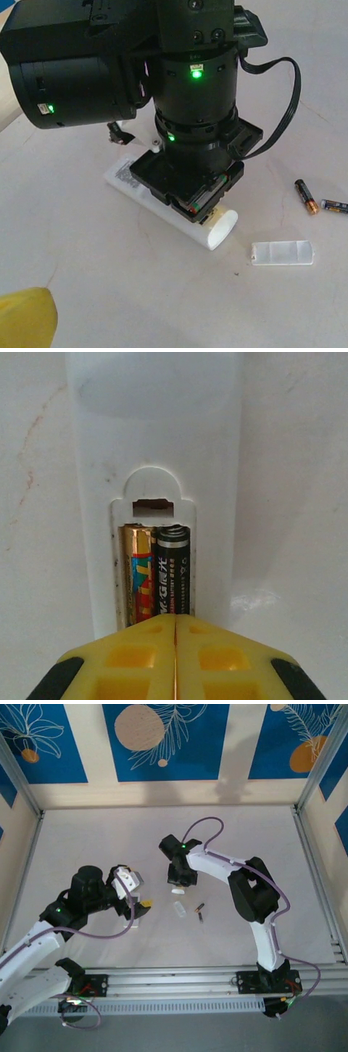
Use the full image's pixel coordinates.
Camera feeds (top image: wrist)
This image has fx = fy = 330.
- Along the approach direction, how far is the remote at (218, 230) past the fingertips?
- ~21.0 centimetres
